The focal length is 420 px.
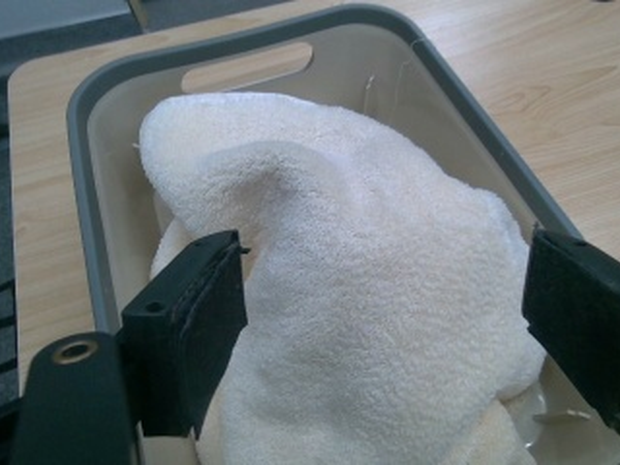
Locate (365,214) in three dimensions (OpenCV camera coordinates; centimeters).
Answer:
(2.0, -0.7, 15.3)

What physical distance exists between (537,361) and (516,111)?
9.08 inches

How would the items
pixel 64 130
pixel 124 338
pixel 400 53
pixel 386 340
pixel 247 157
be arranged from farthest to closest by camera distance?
pixel 64 130 > pixel 400 53 > pixel 247 157 > pixel 386 340 > pixel 124 338

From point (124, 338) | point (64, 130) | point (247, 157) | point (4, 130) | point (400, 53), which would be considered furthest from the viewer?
point (4, 130)

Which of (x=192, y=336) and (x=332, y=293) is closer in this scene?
(x=192, y=336)

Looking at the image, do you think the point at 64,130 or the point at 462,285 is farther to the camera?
the point at 64,130

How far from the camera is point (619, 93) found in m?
0.329

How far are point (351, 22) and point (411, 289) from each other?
189mm

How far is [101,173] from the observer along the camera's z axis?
21.6 cm

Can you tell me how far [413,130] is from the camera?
26.5 cm

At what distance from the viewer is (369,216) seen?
153 millimetres

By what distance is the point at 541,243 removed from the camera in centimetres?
8.8

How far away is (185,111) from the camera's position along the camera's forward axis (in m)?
0.218

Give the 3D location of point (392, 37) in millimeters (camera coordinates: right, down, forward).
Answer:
(51, -120, 254)

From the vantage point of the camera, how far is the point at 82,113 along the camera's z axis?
0.725 ft

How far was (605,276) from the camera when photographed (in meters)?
0.072

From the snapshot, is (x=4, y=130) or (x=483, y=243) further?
(x=4, y=130)

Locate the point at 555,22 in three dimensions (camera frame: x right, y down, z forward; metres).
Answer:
(0.230, -0.197, 0.375)

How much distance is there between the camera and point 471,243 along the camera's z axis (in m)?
0.150

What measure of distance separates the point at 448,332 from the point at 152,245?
19.0 centimetres

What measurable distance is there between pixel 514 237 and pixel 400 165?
5.6cm

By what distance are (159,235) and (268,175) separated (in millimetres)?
135

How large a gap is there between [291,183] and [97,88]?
13.7cm
